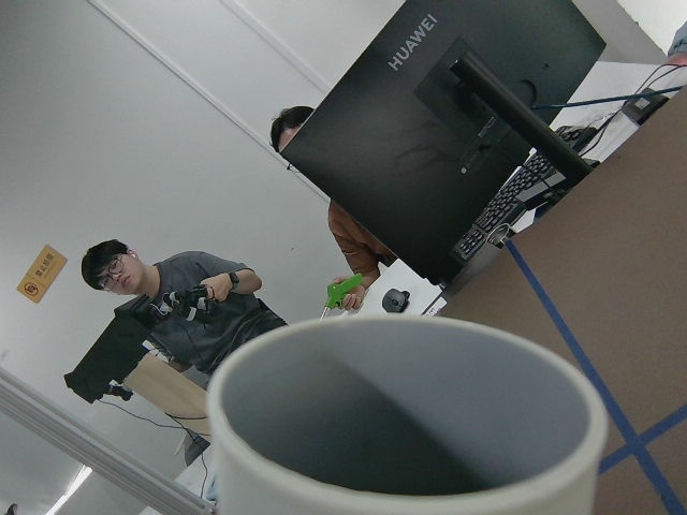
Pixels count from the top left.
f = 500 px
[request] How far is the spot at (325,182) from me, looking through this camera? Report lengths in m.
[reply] Around 0.775 meters
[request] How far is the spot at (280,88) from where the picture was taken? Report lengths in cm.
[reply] Around 250.8 centimeters
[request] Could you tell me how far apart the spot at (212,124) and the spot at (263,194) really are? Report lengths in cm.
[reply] Around 44.5 centimeters
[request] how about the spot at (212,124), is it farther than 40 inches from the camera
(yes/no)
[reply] Yes
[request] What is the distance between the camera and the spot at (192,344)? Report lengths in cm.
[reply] Around 200.3 centimeters
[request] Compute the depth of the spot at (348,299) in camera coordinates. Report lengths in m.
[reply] Around 1.466 meters
